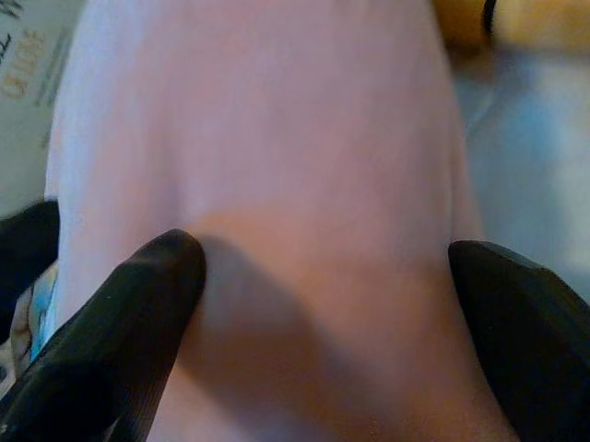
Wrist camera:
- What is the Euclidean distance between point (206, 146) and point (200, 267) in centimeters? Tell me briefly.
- Looks like 3.5cm.
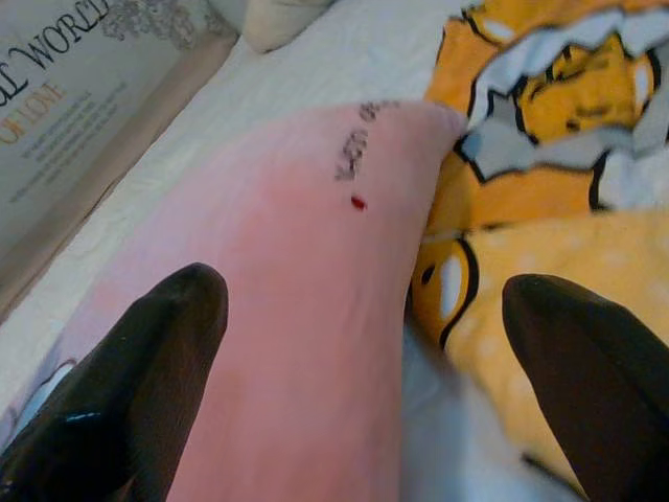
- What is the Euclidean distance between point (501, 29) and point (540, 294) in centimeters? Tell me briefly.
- Looks like 44.9cm.
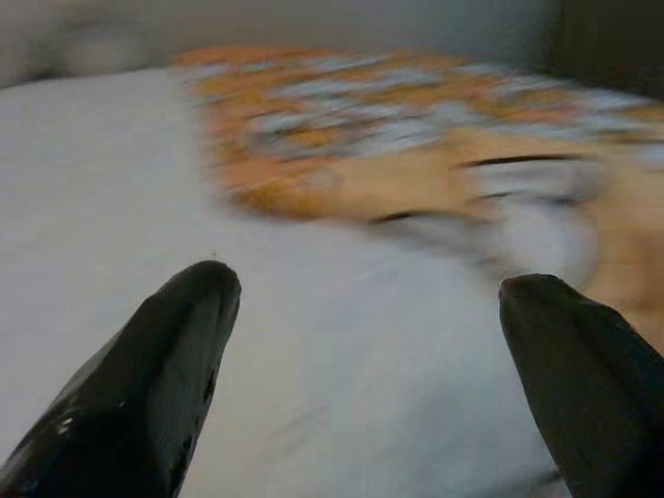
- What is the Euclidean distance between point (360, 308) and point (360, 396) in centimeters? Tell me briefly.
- Looks like 7.1cm.
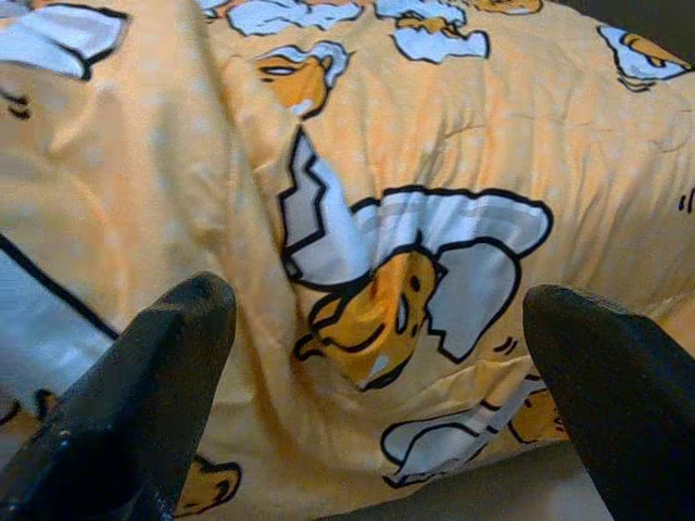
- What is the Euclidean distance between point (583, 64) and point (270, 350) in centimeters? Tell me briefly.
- Looks like 40.8cm.
